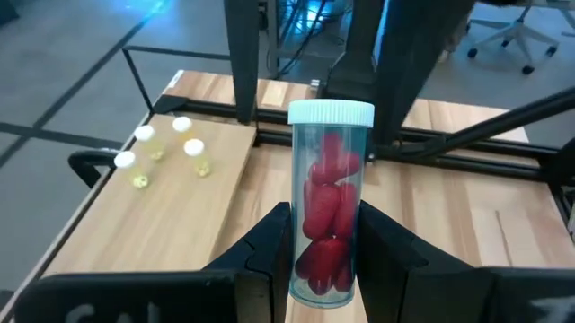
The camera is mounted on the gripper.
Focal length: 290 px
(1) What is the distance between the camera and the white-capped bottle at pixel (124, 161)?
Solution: around 0.392 metres
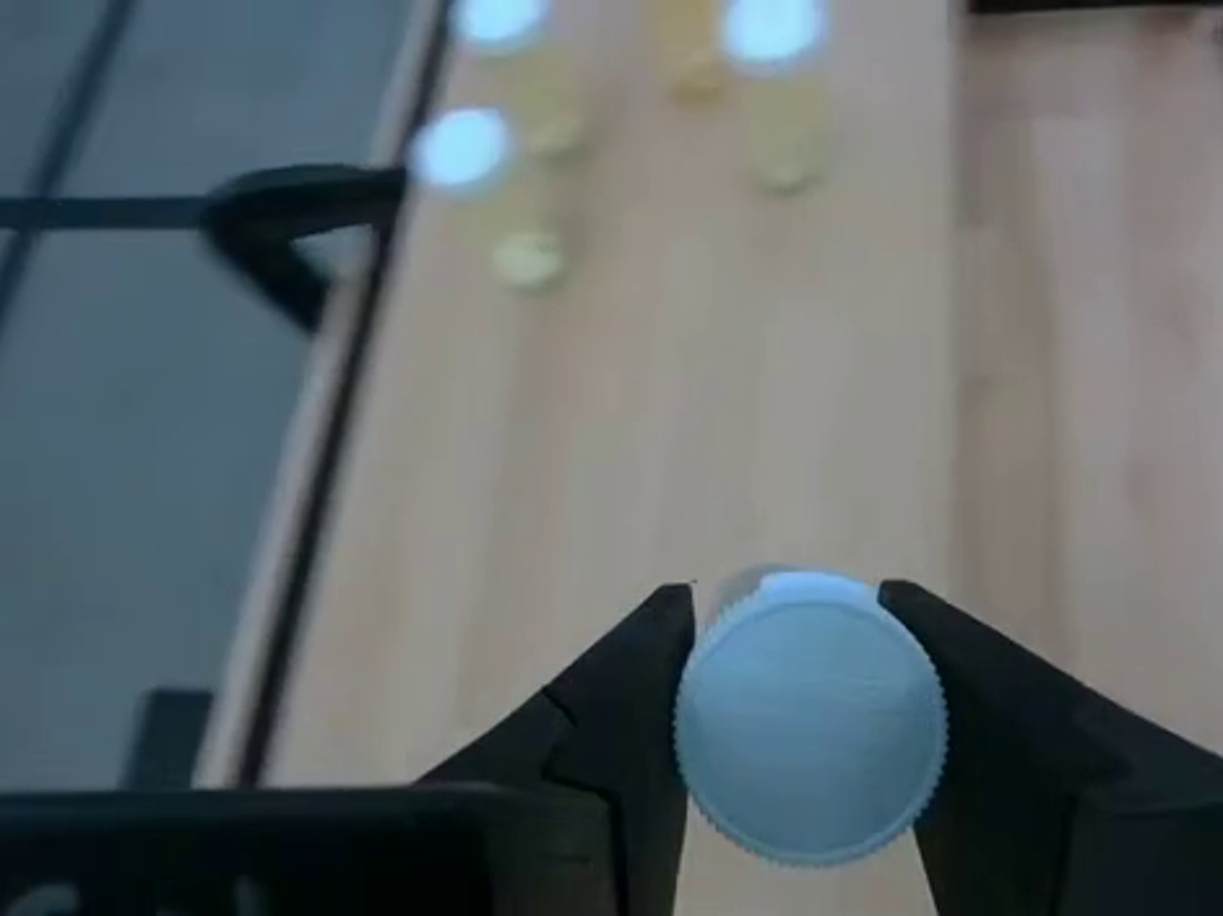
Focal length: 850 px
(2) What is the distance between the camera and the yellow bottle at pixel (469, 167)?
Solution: around 0.233 metres
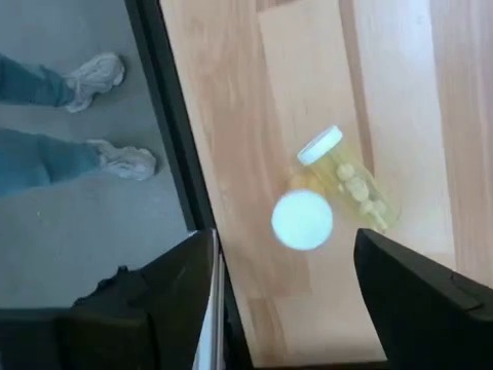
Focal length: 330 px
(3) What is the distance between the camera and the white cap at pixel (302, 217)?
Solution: around 0.144 metres
